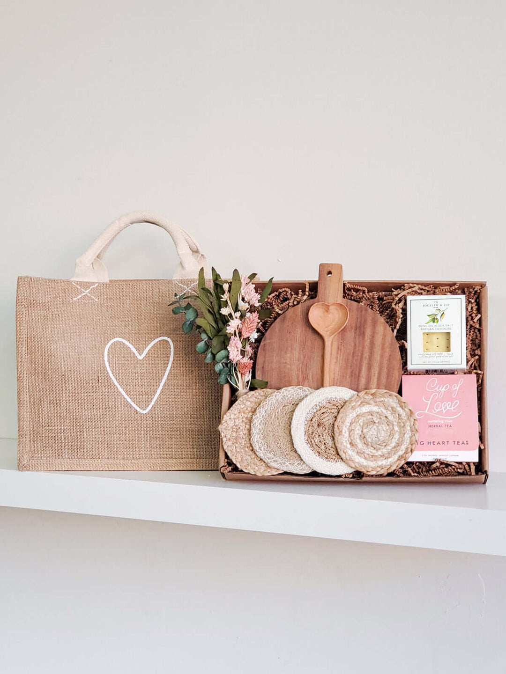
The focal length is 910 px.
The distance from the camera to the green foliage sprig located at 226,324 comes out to 1.192 m.
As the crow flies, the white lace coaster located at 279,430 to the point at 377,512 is 0.160 m.
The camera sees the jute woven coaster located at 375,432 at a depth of 1.115 m.
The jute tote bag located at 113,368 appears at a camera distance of 1.246 m.
